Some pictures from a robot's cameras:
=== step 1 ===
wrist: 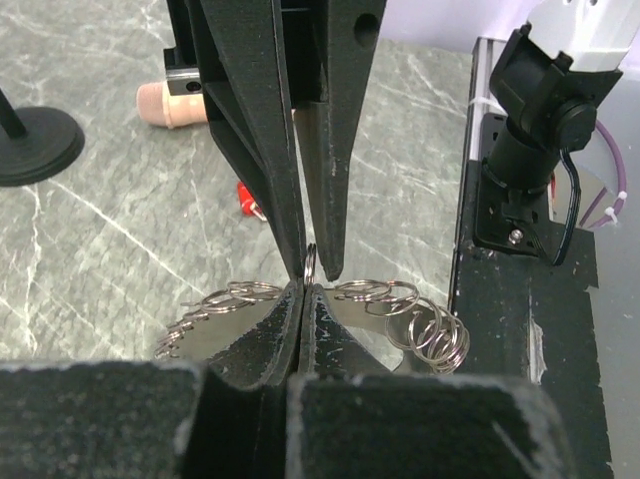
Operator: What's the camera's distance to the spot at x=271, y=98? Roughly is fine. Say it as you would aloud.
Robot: thirteen centimetres
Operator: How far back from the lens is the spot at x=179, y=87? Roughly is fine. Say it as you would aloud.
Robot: seventeen centimetres
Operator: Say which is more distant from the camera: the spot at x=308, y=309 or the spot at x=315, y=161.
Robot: the spot at x=315, y=161
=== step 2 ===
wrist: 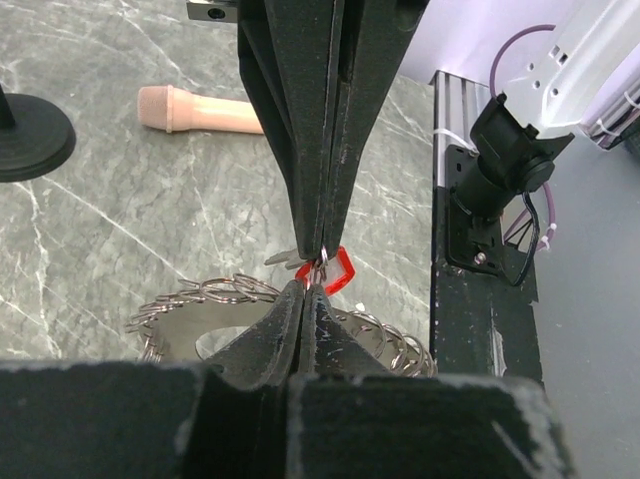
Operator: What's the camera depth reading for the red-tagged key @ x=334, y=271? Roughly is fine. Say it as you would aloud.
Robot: sixteen centimetres
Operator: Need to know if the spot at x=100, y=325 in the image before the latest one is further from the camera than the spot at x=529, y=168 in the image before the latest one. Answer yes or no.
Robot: no
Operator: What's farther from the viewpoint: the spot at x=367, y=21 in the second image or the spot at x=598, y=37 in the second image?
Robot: the spot at x=598, y=37 in the second image
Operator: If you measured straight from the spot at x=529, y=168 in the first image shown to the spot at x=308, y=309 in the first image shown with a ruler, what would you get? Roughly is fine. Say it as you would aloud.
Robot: thirty-six centimetres
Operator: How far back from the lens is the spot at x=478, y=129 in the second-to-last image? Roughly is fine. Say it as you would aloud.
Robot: fifty centimetres
